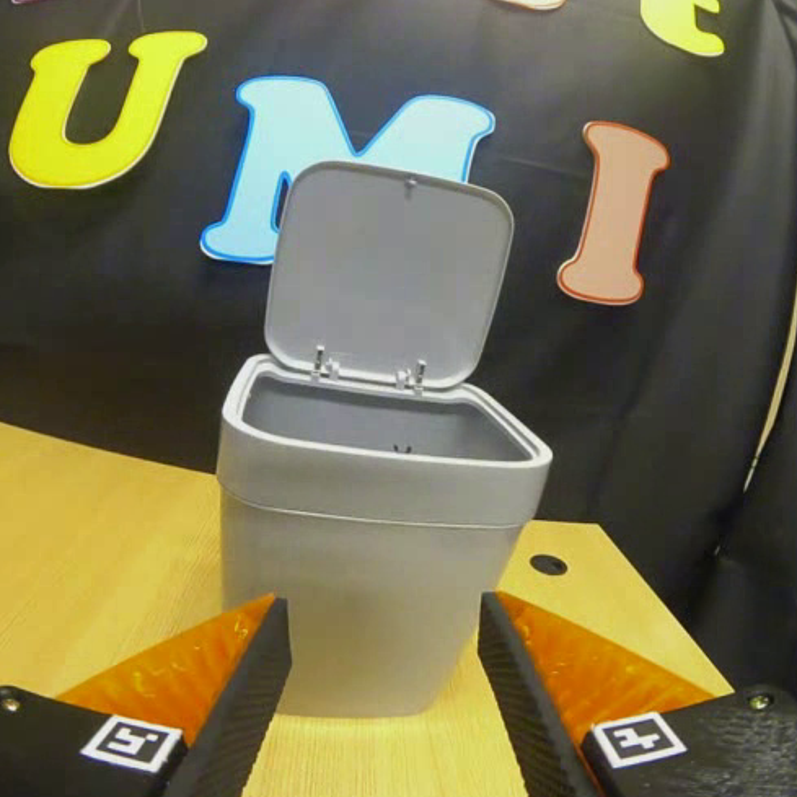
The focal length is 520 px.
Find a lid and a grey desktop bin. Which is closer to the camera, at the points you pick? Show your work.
Lid: pixel (388, 269), depth ≈ 40.4 cm
Grey desktop bin: pixel (382, 468), depth ≈ 27.0 cm
Comparison: 27.0 < 40.4
Closer: grey desktop bin
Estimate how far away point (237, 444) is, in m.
0.262
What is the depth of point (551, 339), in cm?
69.9
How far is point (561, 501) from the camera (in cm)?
78.1
